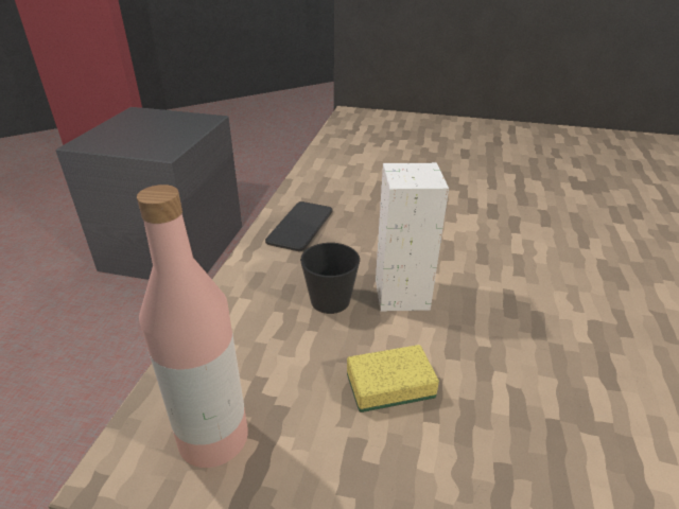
Q1. Tell me the distance between the camera and the box @ (x=410, y=234). In centimeters, please.
A1. It's 64.2 centimeters away.

Q2. Estimate the camera's range to the phone @ (x=299, y=226). In centimeters, please.
A2. 88.9 centimeters from the camera.

Q3. what is distance between the box @ (x=410, y=234) and the cup @ (x=330, y=287)
In centimeters, please.
A3. ~12.9 centimeters

Q4. The cup @ (x=330, y=287) or the spot at pixel (x=208, y=419): which one is nearer the camera?
A4. The spot at pixel (x=208, y=419) sits closer.

Q5. Which of these two is further from the camera: the spot at pixel (x=507, y=187), the sponge @ (x=392, y=378)?
A5. The spot at pixel (x=507, y=187), I'd say.

Q6. Report the depth value at the spot at pixel (x=431, y=241). In centimeters, please.
A6. It's about 64.9 centimeters away.

Q7. what is distance of the spot at pixel (x=191, y=448) to the camera
In centimeters, please.
A7. The depth is 49.7 centimeters.

